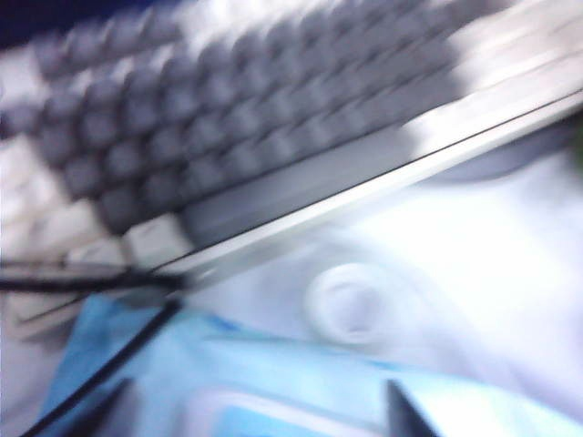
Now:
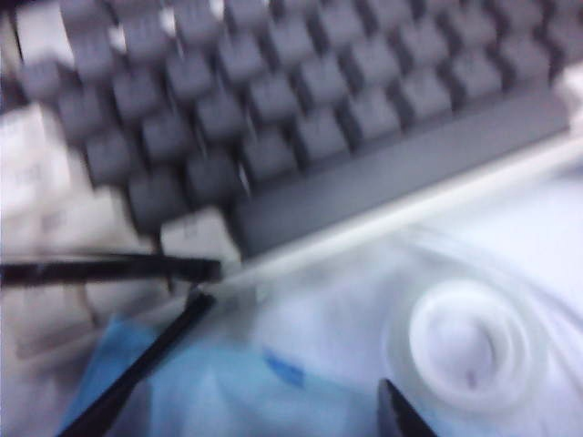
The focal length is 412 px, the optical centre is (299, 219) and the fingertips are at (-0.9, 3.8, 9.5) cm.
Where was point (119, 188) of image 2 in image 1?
[94, 198]
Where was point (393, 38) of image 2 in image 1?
[290, 93]
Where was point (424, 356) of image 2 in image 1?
[326, 313]
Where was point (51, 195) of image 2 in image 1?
[38, 205]
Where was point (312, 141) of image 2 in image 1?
[236, 165]
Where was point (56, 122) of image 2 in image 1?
[41, 149]
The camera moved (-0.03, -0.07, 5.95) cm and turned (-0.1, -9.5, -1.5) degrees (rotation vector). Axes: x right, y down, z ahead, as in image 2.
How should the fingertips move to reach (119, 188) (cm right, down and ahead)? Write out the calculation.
Match in image 1: (94, 198)
Lens distortion: small
Without the rotation = (94, 198) rotated by (0.1, 9.5, 1.5) degrees = (174, 194)
Disparity in x = 174 − 119 = 55 px
Pixels from centre = 174 − 299 = -125 px
Depth = (focal length × move right − pixels from centre × move ahead) / disparity = (412 × (-0.03) − (-125) × 5.95) / 55 = (-12.36 − (-743.75)) / 55 = 731.39 / 55 = 13.3 cm
Right of the camera = (x − centre x) × depth / focal length = (119 − 299) × 13.3 / 412 = -5.8 cm
Down from the camera = (y − centre y) × depth / focal length = (188 − 219) × 13.3 / 412 = -1.0 cm
From the fingertips = (right, down, depth) − fingertips = (-5.8, -1.0, 13.3) − (-0.9, 3.8, 9.5) = (-4.9, -4.8, 3.8) cm
Would the fingertips close on that exact spot? no
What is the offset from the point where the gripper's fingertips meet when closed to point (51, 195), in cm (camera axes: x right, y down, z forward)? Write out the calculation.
Match in image 1: (38, 205)
Lens distortion: small
Without the rotation = (38, 205) rotated by (0.1, 9.5, 1.5) degrees = (126, 200)
Disparity in x = 126 − 51 = 75 px
Pixels from centre = 126 − 299 = -173 px
Depth = (focal length × move right − pixels from centre × move ahead) / disparity = (412 × (-0.03) − (-173) × 5.95) / 75 = (-12.36 − (-1029.35)) / 75 = 1016.99 / 75 = 13.6 cm
Right of the camera = (x − centre x) × depth / focal length = (51 − 299) × 13.6 / 412 = -8.2 cm
Down from the camera = (y − centre y) × depth / focal length = (195 − 219) × 13.6 / 412 = -0.8 cm
From the fingertips = (right, down, depth) − fingertips = (-8.2, -0.8, 13.6) − (-0.9, 3.8, 9.5) = (-7.3, -4.6, 4.1) cm
Would the fingertips close on that exact spot? no
